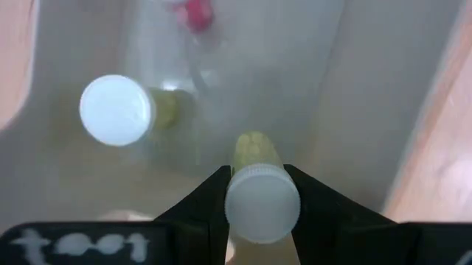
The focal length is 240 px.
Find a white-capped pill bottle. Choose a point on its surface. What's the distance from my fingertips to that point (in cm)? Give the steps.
Where the fingertips would meet: at (260, 177), depth: about 11.0 cm
White-capped pill bottle: at (262, 202), depth: about 8.0 cm
Forward = object depth - fingertip depth = 8.0 - 11.0 = -3.0 cm
Right of the fingertips: about -0.2 cm
Down from the fingertips: about 0.4 cm
Distance = sqrt(forward^2 + right^2 + down^2) = sqrt((-3.0)^2 + (-0.2)^2 + 0.4^2) = 3.0 cm
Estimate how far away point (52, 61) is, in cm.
15.3
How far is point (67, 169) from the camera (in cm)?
16.4
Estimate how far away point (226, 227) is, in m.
0.085
